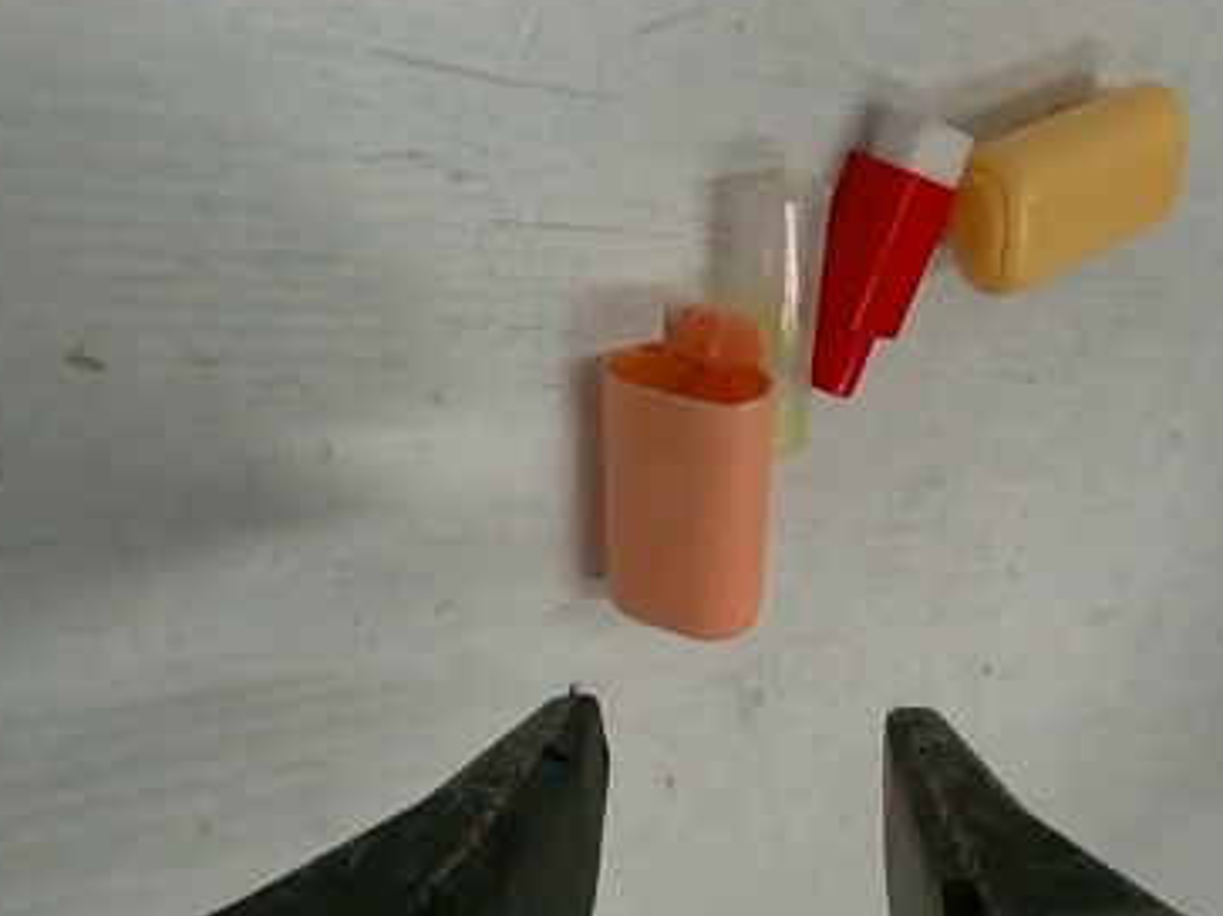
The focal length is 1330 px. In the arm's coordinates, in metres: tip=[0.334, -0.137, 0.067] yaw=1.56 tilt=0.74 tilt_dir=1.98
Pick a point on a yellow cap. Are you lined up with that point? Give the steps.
Yellow cap: pixel (1069, 186)
Where the gripper would land if it went straight down: (503, 536)
Error right in the image ≈ 0.087 m
Error up in the image ≈ 0.036 m
Image right, in the arm's axes = (cos(yaw), sin(yaw)) = (cos(1.56), sin(1.56)) = (0.011, 1.000)
Image up, in the arm's axes = (-sin(yaw), cos(yaw)) = (-1.000, 0.011)
Move = error right · image right + error up · image up = 0.087 · (0.011, 1.000) + 0.036 · (-1.000, 0.011) = (-0.035, 0.087) m
New position = tip + move = (0.334, -0.137) + (-0.035, 0.087) = (0.299, -0.050) m
Distance to move = √((-0.035)² + 0.087²) = 0.094 m
Lined up (within 0.02 m)? 0.094 ≥ 0.02, so no
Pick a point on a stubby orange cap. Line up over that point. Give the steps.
Stubby orange cap: pixel (688, 489)
Where the gripper would land if it went straight down: (503, 536)
Error right in the image ≈ 0.019 m
Error up in the image ≈ 0.009 m
Image right, in the arm's axes = (cos(yaw), sin(yaw)) = (cos(1.56), sin(1.56)) = (0.011, 1.000)
Image up, in the arm's axes = (-sin(yaw), cos(yaw)) = (-1.000, 0.011)
Move = error right · image right + error up · image up = 0.019 · (0.011, 1.000) + 0.009 · (-1.000, 0.011) = (-0.009, 0.019) m
New position = tip + move = (0.334, -0.137) + (-0.009, 0.019) = (0.325, -0.118) m
Distance to move = √((-0.009)² + 0.019²) = 0.021 m
Lined up before the move (within 0.02 m)? 0.021 ≥ 0.02, so no
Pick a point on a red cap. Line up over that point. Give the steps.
Red cap: pixel (874, 271)
Where the gripper would land if it went straight down: (503, 536)
Error right in the image ≈ 0.056 m
Error up in the image ≈ 0.029 m
Image right, in the arm's axes = (cos(yaw), sin(yaw)) = (cos(1.56), sin(1.56)) = (0.011, 1.000)
Image up, in the arm's axes = (-sin(yaw), cos(yaw)) = (-1.000, 0.011)
Move = error right · image right + error up · image up = 0.056 · (0.011, 1.000) + 0.029 · (-1.000, 0.011) = (-0.028, 0.056) m
New position = tip + move = (0.334, -0.137) + (-0.028, 0.056) = (0.306, -0.081) m
Distance to move = √((-0.028)² + 0.056²) = 0.063 m
Lined up before the move (within 0.02 m)? 0.063 ≥ 0.02, so no
